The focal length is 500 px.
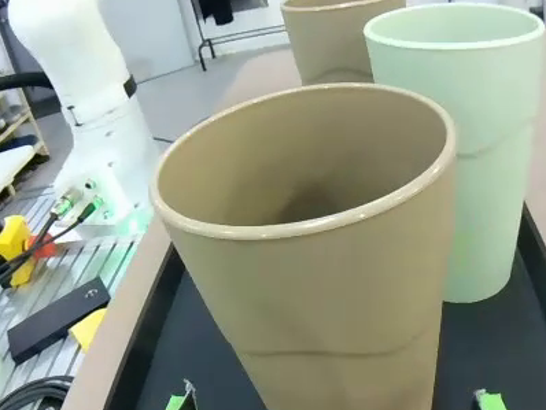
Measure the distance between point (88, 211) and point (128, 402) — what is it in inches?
19.28

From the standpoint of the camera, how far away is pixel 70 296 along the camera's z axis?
23.42 inches

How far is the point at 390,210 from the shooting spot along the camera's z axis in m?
0.105

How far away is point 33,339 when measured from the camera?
54.5cm

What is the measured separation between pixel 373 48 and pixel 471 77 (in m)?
0.048

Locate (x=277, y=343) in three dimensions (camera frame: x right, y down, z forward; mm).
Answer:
(1, 37, 128)

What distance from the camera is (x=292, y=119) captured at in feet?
0.574

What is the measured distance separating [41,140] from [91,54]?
116.51 inches

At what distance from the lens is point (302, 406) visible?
0.491ft

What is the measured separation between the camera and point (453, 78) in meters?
0.192

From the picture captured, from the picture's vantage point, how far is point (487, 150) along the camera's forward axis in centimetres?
21.0

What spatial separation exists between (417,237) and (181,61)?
4.173m

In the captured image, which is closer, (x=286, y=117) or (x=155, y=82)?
(x=286, y=117)

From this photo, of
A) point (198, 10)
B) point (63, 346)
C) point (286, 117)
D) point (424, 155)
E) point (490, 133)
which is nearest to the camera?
point (424, 155)

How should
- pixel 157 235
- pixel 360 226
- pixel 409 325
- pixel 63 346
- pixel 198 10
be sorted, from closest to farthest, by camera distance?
pixel 360 226 < pixel 409 325 < pixel 157 235 < pixel 63 346 < pixel 198 10

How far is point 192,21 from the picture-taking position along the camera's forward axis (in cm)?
384.0

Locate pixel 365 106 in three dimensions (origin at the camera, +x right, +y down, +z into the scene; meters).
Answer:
(0.031, -0.034, 0.165)

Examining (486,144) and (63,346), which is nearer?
(486,144)

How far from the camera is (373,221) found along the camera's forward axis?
104 millimetres

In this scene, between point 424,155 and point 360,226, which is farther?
point 424,155

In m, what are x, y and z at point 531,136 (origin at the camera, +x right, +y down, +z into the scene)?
(0.125, -0.037, 0.220)

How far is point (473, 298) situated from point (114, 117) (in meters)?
0.558
